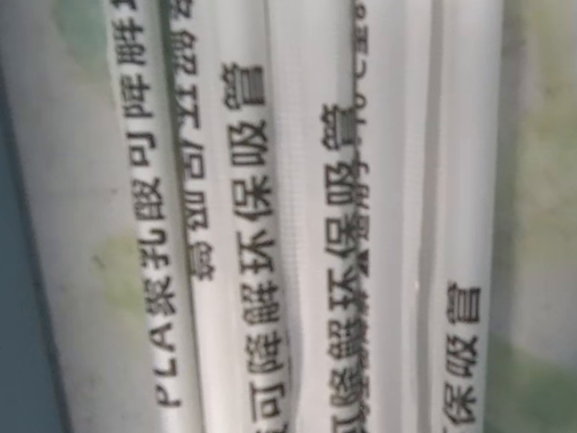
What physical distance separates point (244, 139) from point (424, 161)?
2.9 cm

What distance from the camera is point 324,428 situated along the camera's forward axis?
0.103 m

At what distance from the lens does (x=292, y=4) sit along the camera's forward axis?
0.092 metres

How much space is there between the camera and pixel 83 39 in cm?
11.0

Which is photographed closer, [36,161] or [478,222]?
[478,222]

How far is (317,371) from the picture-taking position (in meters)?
0.102

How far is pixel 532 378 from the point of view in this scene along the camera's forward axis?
3.59 inches

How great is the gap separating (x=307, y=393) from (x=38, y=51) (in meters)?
0.069

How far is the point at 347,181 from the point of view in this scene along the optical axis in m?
0.095

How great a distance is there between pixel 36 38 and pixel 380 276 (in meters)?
0.067

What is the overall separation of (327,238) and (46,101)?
2.08 inches

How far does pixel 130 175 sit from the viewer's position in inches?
4.38

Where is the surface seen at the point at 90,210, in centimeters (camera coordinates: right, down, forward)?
(-3.2, -0.1, 11.6)

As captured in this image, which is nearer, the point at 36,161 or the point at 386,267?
the point at 386,267

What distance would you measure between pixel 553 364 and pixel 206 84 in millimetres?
69

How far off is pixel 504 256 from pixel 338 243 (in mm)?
27

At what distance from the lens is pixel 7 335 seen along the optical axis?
0.381 ft

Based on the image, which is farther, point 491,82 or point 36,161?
point 36,161

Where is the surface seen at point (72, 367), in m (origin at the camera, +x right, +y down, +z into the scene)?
(-0.037, 0.026, 0.124)

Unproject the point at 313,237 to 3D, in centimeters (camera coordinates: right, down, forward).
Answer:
(0.5, 0.3, 9.8)

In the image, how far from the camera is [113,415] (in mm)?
123
